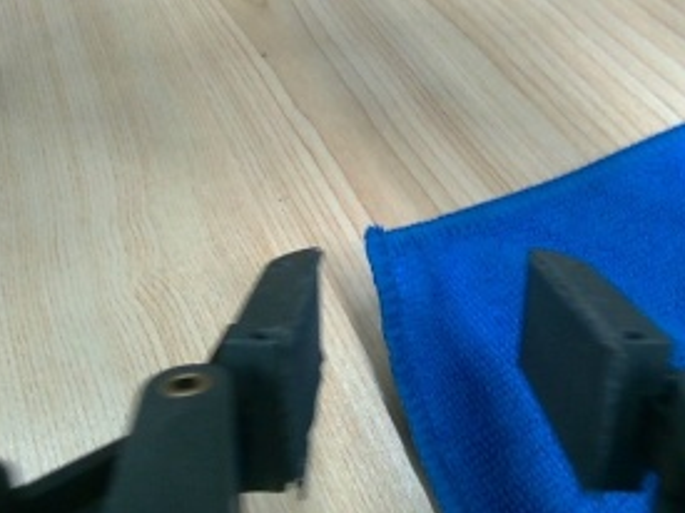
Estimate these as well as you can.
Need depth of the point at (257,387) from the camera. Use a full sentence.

Measured from the camera, the point at (257,387) is 7.3 centimetres away.

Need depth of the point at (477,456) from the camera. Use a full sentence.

Measured from the camera, the point at (477,456) is 12.0 centimetres away.

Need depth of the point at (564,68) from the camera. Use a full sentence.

Measured from the camera, the point at (564,68) is 18.0 centimetres away.

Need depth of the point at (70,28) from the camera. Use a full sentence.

Measured from the camera, the point at (70,28) is 21.5 centimetres away.

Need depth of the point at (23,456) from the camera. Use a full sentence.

Measured from the camera, the point at (23,456) is 13.3 centimetres away.

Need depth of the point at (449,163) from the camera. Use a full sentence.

Measured from the camera, the point at (449,163) is 16.4 centimetres away.

